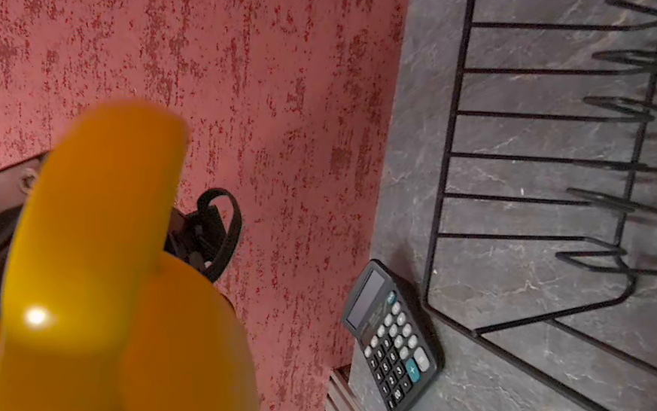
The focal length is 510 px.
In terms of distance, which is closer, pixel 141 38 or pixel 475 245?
pixel 475 245

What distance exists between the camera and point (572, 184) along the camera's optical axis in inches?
16.45

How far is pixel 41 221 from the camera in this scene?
0.060m

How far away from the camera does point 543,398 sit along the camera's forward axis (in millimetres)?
419

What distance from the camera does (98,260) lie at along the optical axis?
0.201 feet

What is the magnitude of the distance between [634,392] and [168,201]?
1.224 ft

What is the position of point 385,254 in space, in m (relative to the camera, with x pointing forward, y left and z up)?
(0.672, -0.068, -0.062)

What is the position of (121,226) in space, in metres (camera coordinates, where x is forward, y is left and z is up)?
(0.065, 0.028, -0.003)

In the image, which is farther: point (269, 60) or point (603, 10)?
point (269, 60)

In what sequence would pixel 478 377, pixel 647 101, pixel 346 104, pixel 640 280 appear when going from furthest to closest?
pixel 346 104 > pixel 478 377 > pixel 640 280 > pixel 647 101

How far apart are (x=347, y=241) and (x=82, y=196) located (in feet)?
2.365

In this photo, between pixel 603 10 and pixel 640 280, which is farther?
pixel 603 10

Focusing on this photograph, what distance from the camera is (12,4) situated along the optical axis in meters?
0.565

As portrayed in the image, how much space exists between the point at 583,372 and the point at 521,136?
18.6 centimetres

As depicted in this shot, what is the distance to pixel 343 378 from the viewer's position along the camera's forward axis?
78.5 centimetres

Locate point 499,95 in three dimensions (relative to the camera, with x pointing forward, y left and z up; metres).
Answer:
(0.505, -0.147, 0.088)

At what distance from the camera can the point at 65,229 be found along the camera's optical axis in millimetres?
61

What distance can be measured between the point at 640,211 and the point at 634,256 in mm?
27

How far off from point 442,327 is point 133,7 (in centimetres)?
49.9

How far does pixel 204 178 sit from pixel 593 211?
45.8 centimetres

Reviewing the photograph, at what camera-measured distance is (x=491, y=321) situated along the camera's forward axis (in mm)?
482

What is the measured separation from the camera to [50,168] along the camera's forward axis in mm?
66

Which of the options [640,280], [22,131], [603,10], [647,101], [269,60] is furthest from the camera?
[269,60]
